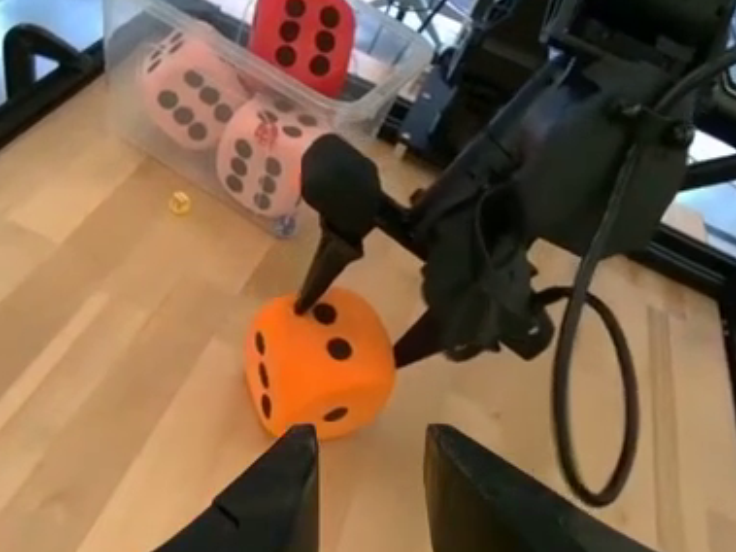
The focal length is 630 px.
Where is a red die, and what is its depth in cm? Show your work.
Position in the image: (301, 28)
Endpoints: (251, 28), (353, 47)
Span in the image = √((353 − 251)² + (47 − 28)²) = 104 px
Real span ≈ 8.4 cm
Depth = focal length × real span ÷ span in the image = 630 × 8.4 ÷ 104 = 50.9 cm
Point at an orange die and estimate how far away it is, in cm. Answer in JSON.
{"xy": [321, 366], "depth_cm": 38.1}
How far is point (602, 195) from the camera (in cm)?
27.4
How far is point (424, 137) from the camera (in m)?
0.710
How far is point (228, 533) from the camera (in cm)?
6.8
